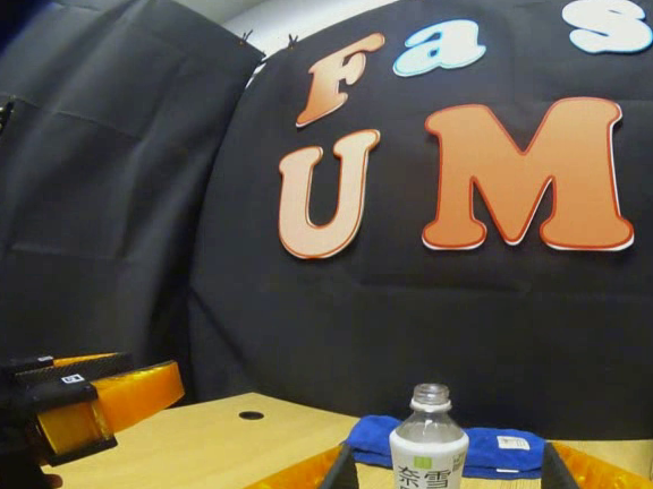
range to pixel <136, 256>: 0.985 m
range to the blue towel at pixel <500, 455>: 0.386 m
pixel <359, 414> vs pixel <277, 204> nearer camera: pixel <359, 414>
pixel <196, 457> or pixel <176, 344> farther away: pixel <176, 344>
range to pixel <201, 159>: 1.260 m
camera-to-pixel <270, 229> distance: 0.948 m
